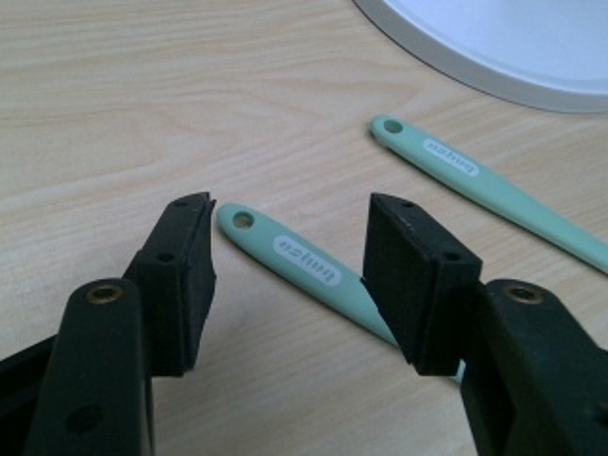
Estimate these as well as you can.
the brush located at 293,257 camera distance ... 131mm
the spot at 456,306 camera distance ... 79mm
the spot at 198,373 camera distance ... 114mm
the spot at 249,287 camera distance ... 130mm
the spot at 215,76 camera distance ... 172mm
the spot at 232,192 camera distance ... 146mm
